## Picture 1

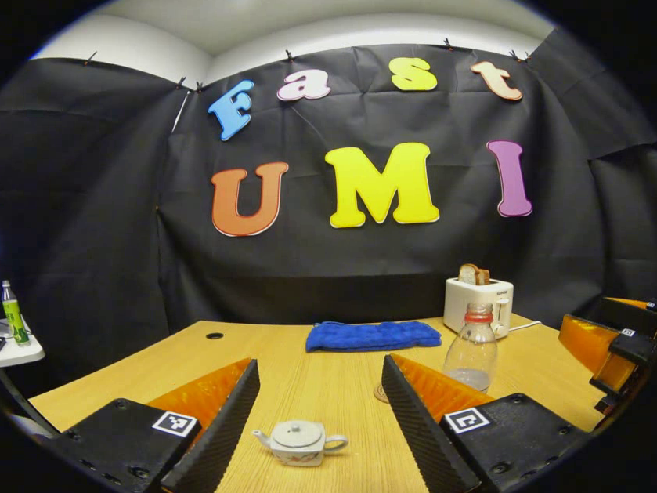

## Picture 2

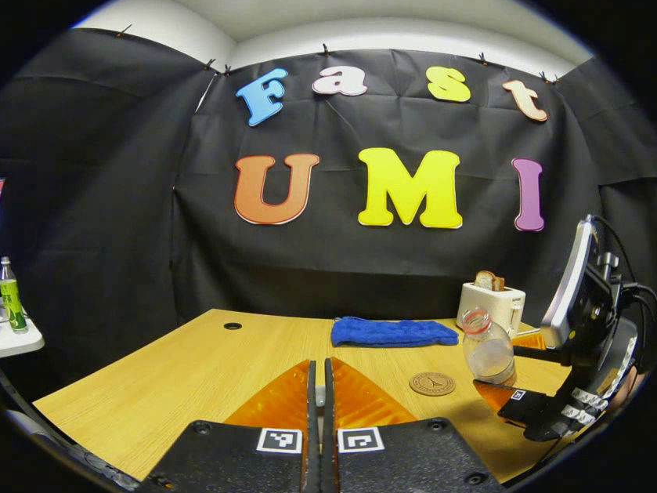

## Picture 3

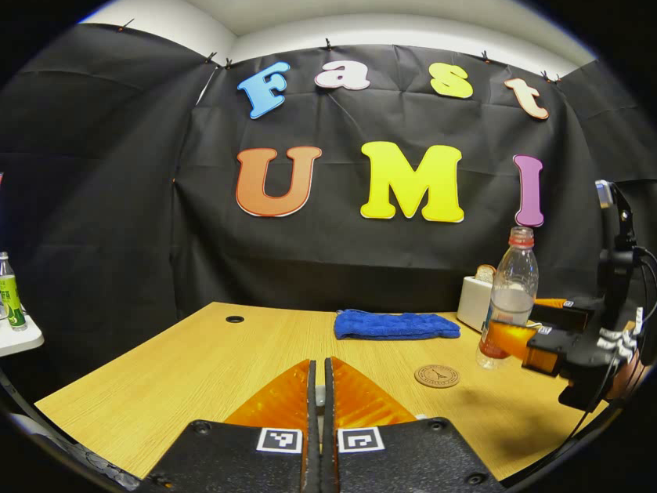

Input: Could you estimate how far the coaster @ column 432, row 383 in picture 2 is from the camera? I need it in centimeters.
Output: 36.3
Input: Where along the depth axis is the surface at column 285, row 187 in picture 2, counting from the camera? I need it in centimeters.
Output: 83.4
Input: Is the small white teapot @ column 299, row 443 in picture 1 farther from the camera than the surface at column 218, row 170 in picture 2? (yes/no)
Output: no
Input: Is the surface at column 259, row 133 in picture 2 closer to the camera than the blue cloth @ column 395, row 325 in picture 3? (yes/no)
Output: no
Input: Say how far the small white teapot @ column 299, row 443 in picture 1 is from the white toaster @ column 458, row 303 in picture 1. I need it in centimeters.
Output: 54.2
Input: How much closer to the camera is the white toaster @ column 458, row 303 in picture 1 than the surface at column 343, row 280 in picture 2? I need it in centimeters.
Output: 19.8
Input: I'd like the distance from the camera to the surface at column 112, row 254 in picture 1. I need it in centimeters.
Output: 66.7
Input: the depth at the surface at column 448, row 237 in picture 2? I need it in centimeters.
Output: 72.9
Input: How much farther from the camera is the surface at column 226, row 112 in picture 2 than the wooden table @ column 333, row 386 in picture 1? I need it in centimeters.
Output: 51.6
